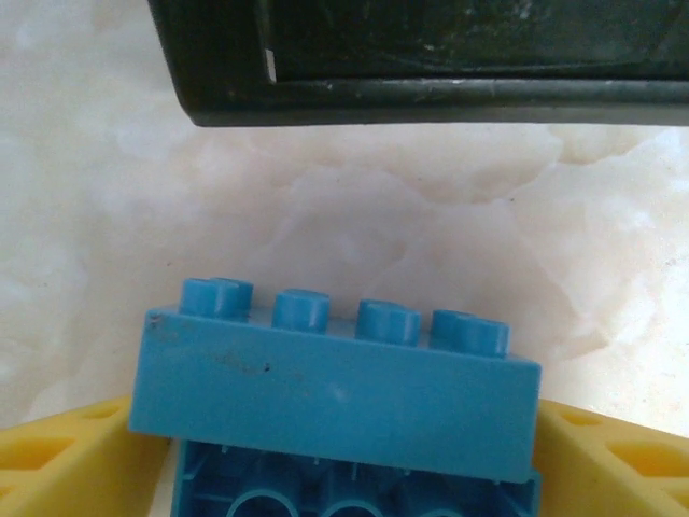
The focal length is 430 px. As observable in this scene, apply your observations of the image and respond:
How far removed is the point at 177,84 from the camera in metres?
0.064

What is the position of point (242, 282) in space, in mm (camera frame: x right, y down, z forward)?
(-19, 4, 86)

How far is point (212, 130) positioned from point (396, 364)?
6.7 cm

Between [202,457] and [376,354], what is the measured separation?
0.038 metres

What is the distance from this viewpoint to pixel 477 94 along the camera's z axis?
6.7 centimetres

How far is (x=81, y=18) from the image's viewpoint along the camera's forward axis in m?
0.097

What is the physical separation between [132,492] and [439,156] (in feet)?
0.311

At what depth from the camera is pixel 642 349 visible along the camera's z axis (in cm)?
9.9

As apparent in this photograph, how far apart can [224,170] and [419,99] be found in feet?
0.161

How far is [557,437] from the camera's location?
76 mm

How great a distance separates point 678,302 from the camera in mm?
100

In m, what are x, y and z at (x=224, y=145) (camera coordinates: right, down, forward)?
(-0.026, -0.027, 0.097)

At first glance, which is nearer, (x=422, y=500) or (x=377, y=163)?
(x=422, y=500)

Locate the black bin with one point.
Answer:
(431,98)

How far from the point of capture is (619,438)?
0.071 meters

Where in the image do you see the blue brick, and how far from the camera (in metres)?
(334,388), 0.066 metres

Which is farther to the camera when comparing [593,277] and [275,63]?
[593,277]

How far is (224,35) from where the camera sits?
0.059 metres
